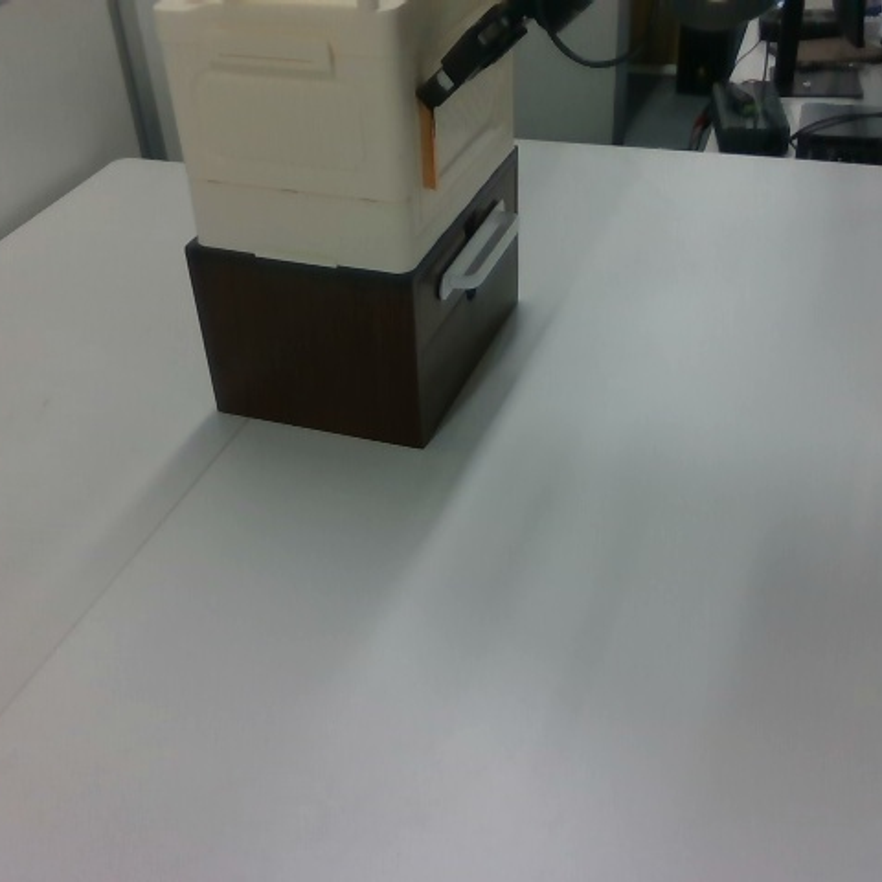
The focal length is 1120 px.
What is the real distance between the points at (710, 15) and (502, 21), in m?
0.199
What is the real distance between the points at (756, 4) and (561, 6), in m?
0.188
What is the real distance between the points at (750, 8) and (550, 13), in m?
0.192
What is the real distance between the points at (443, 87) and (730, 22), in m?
0.280
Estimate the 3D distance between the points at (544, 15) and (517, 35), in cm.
3.6
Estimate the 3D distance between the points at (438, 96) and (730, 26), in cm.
29.0
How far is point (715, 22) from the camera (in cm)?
82.7
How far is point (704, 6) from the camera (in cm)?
81.3
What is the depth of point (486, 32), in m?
0.944
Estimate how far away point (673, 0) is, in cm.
83.0
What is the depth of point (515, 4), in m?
0.944
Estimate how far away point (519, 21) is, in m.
0.950
